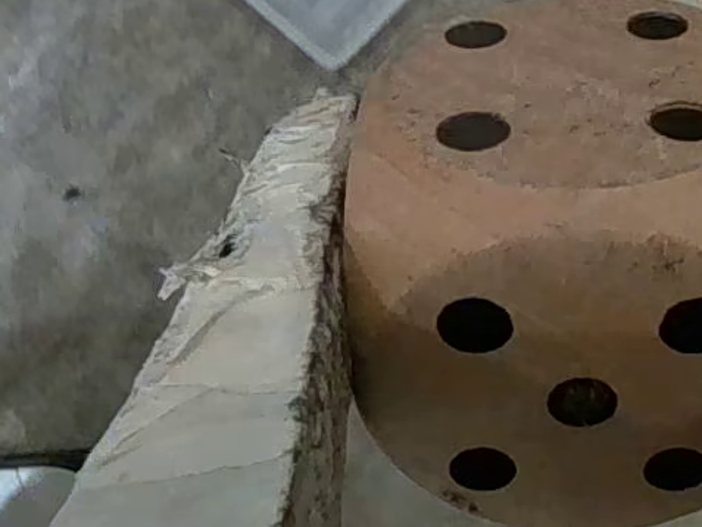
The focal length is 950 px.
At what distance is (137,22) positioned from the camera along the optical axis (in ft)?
2.486

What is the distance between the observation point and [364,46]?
2.292 feet

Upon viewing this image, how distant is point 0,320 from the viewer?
0.739 meters

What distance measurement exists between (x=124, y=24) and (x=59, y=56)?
5.7 cm

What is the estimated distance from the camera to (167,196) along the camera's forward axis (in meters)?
0.725

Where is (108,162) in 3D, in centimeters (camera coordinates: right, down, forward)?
(-18.0, -7.8, 74.1)

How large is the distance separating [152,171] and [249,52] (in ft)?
0.379

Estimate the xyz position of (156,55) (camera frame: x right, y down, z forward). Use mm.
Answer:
(-148, -162, 748)

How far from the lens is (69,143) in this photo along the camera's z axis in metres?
0.752

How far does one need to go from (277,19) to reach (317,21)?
3.1 centimetres

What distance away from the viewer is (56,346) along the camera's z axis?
725 mm

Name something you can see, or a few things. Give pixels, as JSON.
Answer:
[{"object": "beige die", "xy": [586, 270]}]

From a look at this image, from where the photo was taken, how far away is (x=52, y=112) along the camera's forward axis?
0.760 metres

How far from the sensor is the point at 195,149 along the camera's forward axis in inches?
28.60
